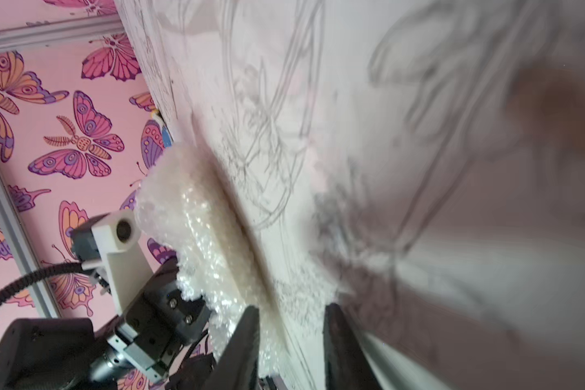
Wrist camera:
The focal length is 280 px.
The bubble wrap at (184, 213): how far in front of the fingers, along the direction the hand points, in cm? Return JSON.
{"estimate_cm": 9.7}
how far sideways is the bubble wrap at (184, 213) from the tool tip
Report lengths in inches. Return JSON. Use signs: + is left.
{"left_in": 3.0}
